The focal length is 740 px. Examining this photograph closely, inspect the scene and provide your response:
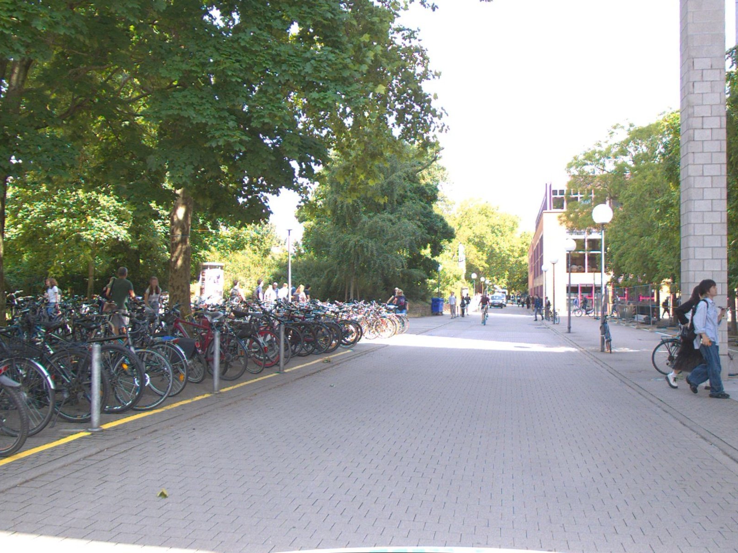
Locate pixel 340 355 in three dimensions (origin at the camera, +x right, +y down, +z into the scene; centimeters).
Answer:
(-66, 172, 1704)

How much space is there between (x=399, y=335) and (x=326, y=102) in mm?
17300

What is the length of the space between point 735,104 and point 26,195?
1721cm

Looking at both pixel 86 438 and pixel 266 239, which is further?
pixel 266 239

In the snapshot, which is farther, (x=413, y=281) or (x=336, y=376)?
(x=413, y=281)

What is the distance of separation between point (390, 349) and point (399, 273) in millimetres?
33331

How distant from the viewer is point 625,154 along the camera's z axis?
58.8 metres

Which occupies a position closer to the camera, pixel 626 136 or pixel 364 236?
pixel 364 236

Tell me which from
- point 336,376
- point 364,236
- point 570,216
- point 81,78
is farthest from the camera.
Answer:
point 570,216

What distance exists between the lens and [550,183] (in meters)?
69.1

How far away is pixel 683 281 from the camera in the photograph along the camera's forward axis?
13521 millimetres

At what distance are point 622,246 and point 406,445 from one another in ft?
107

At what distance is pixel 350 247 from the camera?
43.2 m

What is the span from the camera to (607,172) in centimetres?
4921

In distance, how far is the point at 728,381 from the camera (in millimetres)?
12411

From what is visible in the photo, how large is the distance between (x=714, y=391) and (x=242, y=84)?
25.7 feet

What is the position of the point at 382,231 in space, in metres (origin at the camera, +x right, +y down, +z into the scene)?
(0.78, -2.45, 42.53)

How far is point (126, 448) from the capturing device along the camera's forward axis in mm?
6810

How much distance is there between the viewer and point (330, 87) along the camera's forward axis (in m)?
9.25

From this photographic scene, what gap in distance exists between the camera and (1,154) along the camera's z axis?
8348 millimetres

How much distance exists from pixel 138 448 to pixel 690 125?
10.8 metres

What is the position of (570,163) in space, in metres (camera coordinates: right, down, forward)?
(14.68, -7.81, 53.76)

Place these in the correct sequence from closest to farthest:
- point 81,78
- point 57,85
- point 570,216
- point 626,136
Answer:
point 57,85
point 81,78
point 626,136
point 570,216
